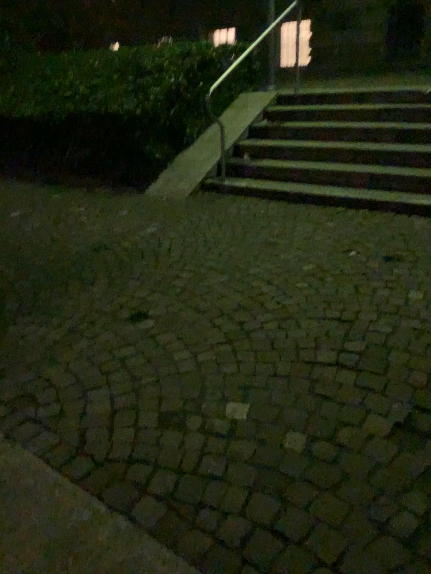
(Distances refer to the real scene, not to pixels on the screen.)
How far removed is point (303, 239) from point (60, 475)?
248 centimetres

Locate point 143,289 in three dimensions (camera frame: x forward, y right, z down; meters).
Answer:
(2.91, -0.43, 0.05)

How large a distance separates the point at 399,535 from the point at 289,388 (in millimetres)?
709

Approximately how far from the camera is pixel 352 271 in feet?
9.80

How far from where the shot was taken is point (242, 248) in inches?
134

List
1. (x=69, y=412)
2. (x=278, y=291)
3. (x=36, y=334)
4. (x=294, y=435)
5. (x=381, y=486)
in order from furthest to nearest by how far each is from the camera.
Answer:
(x=278, y=291), (x=36, y=334), (x=69, y=412), (x=294, y=435), (x=381, y=486)

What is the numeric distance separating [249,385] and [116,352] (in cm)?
70

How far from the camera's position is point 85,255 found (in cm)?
360

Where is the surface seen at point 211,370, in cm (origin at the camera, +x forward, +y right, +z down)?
(210, -2, 40)

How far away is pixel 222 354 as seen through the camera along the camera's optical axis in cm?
222

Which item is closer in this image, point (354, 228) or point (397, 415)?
point (397, 415)

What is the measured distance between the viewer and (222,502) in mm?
1438

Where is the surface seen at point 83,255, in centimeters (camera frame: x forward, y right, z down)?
(360, -100, -19)

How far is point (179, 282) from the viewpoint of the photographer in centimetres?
297

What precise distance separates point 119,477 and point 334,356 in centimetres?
109

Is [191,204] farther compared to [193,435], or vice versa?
[191,204]

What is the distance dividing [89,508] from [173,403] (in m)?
0.54

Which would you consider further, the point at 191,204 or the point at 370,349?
the point at 191,204

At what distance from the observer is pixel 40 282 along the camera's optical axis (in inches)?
124

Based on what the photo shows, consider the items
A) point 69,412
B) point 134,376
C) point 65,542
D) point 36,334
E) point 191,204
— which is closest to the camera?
point 65,542

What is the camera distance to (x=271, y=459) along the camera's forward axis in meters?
1.60

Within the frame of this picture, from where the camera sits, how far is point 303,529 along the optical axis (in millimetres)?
1336

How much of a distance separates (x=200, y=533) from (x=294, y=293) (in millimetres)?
1619
